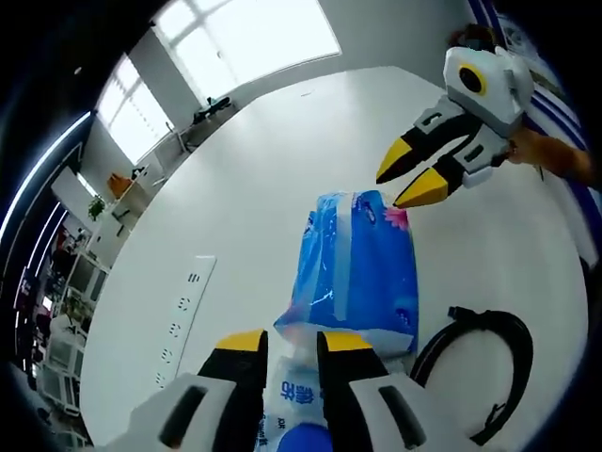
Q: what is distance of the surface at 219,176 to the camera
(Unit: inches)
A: 19.0
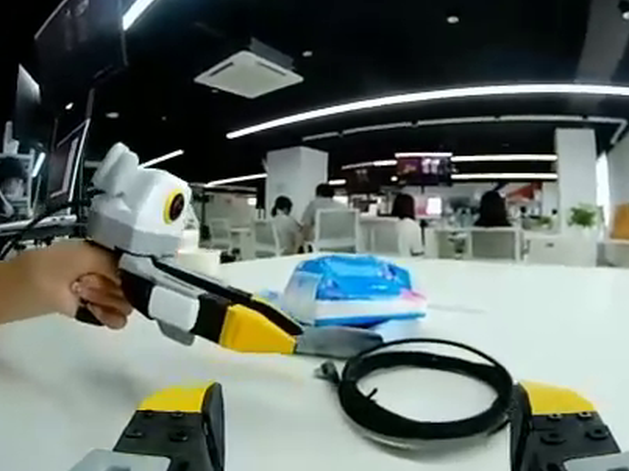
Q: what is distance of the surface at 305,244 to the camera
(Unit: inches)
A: 142.6
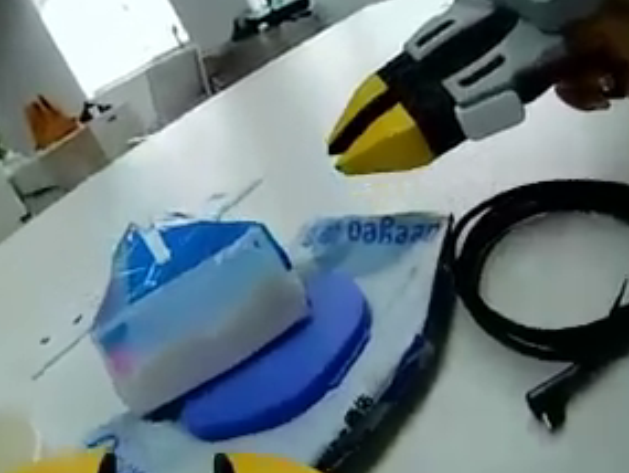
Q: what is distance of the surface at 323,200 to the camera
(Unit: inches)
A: 15.2
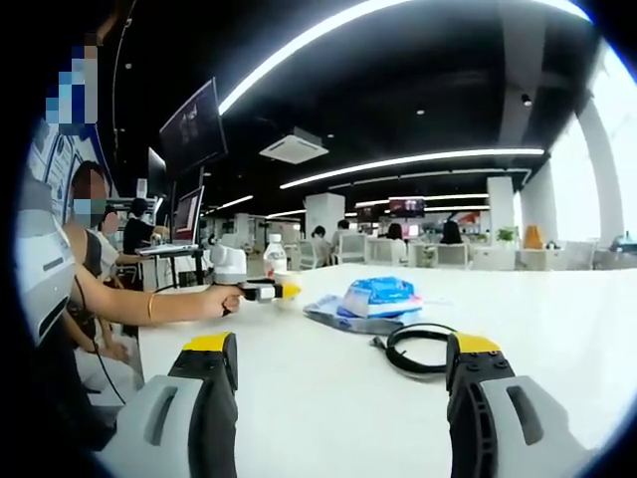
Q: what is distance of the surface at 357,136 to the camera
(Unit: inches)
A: 141.8
